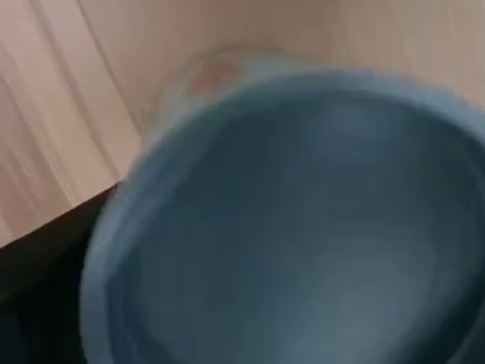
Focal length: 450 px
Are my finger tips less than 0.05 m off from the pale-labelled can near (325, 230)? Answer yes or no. yes
